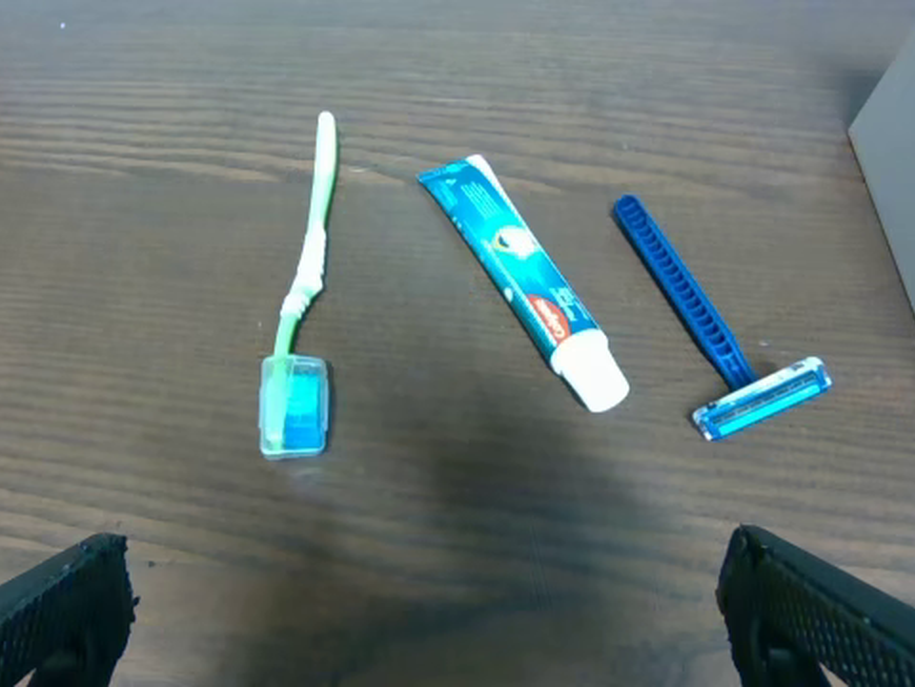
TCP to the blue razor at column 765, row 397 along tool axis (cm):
11
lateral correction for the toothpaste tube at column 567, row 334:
right
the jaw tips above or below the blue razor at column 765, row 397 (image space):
below
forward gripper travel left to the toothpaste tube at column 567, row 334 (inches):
5
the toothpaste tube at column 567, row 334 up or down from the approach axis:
down
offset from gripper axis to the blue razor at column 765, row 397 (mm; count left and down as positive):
[-124, 39]
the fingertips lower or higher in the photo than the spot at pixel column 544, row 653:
higher
